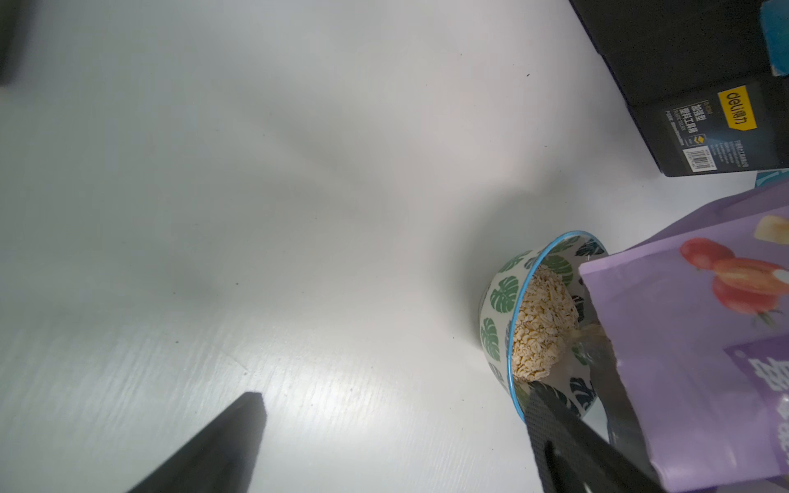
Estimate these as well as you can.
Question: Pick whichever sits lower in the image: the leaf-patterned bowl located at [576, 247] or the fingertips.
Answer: The fingertips.

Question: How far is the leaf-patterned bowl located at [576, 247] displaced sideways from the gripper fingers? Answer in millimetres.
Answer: Right by 119 mm.

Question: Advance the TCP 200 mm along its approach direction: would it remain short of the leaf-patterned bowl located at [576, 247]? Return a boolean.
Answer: False

